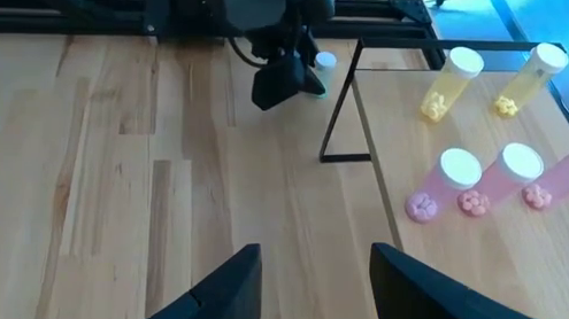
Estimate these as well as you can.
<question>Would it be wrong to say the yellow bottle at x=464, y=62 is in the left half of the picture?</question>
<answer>Yes.</answer>
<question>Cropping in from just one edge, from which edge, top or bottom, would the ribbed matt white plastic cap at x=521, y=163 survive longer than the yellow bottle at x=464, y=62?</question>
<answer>Top.</answer>
